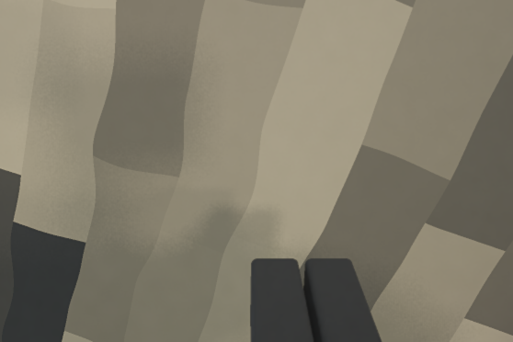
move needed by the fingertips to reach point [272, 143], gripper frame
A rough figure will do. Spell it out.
Zero centimetres to the left, then one centimetre up, then four centimetres forward
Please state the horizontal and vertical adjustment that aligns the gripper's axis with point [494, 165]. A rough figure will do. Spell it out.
Five centimetres to the right, then one centimetre up
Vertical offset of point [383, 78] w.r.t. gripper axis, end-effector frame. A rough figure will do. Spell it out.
Three centimetres up
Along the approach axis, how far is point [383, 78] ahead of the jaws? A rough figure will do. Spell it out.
Three centimetres
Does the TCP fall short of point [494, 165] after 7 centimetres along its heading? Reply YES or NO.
NO
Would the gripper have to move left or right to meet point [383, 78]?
Right
